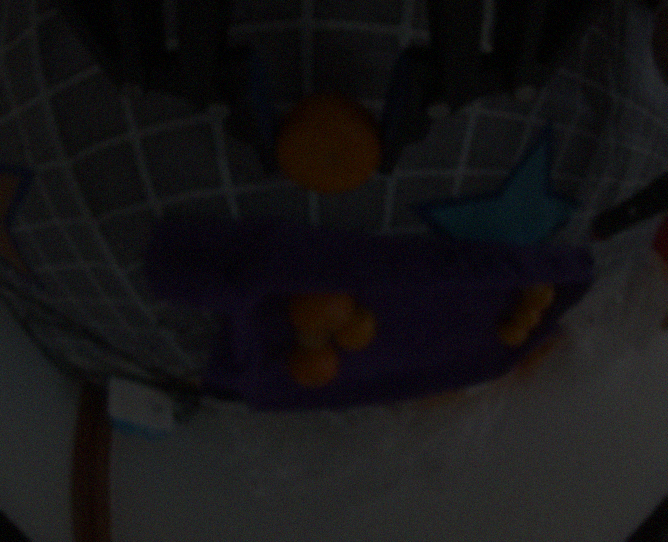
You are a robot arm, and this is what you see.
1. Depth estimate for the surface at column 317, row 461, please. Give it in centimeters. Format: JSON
{"result_cm": 33.3}
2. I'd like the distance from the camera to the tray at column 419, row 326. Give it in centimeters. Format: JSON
{"result_cm": 25.3}
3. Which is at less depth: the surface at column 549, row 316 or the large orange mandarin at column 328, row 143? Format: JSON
{"result": "large orange mandarin at column 328, row 143"}
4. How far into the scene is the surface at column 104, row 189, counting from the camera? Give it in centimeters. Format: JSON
{"result_cm": 11.4}
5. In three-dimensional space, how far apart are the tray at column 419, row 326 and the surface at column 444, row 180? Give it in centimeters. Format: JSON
{"result_cm": 14.3}
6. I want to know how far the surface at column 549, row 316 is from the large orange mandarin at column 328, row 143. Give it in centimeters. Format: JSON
{"result_cm": 31.1}
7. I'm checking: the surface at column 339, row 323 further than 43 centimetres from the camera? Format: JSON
{"result": false}
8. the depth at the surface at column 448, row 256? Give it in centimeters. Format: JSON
{"result_cm": 17.3}
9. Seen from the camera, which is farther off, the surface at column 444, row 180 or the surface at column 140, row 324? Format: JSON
{"result": "surface at column 140, row 324"}
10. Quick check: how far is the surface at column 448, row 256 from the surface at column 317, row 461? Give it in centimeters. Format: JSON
{"result_cm": 32.2}
